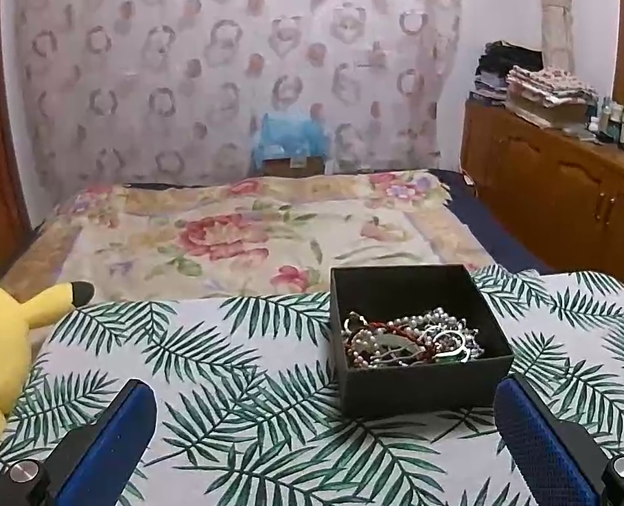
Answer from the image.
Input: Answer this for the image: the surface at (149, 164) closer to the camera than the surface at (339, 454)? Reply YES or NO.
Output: NO
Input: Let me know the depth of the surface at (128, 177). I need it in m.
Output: 2.08 metres
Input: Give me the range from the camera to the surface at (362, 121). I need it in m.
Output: 2.15 metres
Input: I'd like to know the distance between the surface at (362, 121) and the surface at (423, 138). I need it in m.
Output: 0.36 metres
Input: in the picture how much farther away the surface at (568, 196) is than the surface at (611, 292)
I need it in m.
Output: 1.04 metres
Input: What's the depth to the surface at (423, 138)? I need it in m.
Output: 2.21 metres
